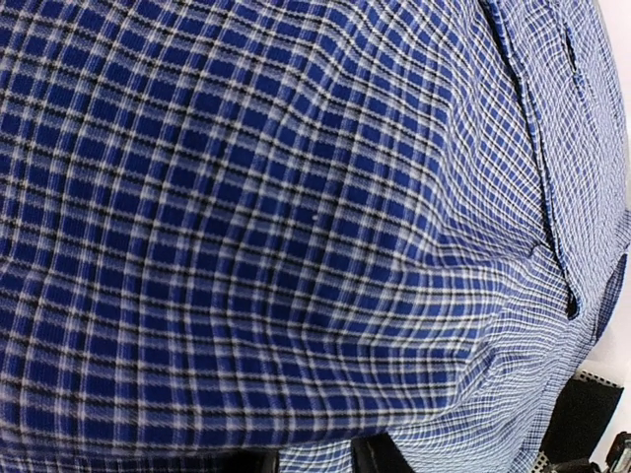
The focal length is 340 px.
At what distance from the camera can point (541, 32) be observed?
0.104 metres

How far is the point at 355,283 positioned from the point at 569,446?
24.47 inches

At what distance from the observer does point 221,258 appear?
0.074 meters

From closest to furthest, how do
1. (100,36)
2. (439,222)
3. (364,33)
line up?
(100,36), (364,33), (439,222)

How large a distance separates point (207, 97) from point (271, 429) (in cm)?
7.0

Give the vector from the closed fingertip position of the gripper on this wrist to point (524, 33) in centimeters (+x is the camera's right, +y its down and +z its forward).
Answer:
(8.5, -13.6, 0.7)

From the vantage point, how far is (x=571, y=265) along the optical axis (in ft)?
0.563

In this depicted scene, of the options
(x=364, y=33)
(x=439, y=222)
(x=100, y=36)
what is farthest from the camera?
(x=439, y=222)

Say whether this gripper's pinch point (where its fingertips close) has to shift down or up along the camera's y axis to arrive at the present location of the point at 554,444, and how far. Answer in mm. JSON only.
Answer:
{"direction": "down", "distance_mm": 306}

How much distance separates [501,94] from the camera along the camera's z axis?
10.5 centimetres

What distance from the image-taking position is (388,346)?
88 millimetres

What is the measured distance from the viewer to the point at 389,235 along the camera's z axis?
0.080 metres

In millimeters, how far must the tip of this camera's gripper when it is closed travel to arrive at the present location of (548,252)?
151

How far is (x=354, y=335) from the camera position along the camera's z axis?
0.085 metres

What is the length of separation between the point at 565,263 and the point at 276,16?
0.205 meters

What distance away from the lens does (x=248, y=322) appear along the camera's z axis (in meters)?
0.077

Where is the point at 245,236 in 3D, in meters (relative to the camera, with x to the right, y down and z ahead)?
(-0.014, 0.000, 0.075)

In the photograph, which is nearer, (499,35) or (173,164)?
(173,164)

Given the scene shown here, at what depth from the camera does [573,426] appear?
15.14 inches

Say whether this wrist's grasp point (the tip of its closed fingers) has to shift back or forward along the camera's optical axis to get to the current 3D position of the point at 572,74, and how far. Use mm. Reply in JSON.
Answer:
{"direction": "forward", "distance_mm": 30}

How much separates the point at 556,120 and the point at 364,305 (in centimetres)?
13.4

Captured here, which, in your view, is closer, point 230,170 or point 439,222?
point 230,170

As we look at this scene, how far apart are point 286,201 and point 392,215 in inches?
1.02

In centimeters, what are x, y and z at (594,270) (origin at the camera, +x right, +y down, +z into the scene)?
(25.1, 2.9, 22.1)

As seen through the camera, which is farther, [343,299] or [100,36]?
[343,299]

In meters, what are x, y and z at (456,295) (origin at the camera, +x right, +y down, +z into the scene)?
(0.043, 0.016, 0.089)
